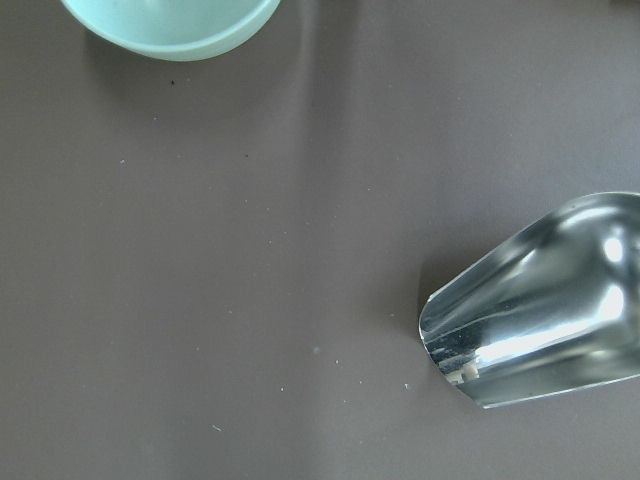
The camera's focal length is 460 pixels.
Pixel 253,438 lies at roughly 28.4 centimetres from the camera.
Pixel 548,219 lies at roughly 24.6 centimetres from the camera.
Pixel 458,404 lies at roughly 27.9 centimetres from the camera.
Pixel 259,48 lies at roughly 28.6 centimetres from the camera.
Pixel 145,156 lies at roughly 28.8 centimetres from the camera.
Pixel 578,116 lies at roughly 27.7 centimetres from the camera.
